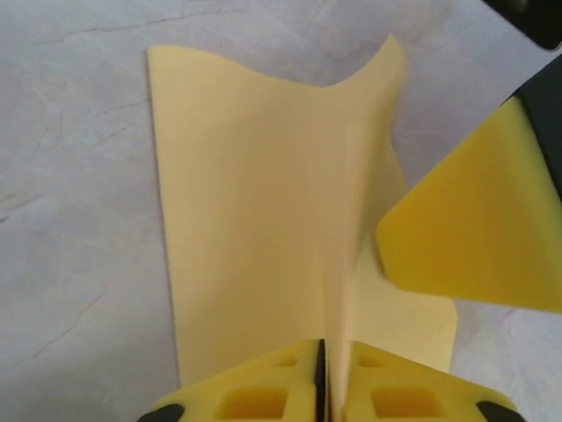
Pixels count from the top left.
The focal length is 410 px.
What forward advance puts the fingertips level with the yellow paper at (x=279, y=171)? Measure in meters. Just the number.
0.053

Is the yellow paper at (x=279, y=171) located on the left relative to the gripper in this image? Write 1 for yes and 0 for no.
1

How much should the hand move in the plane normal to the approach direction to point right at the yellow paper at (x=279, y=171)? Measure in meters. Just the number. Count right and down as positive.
[-0.015, -0.026]

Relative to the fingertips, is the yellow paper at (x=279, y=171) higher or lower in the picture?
higher

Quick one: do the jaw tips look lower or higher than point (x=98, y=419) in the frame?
higher

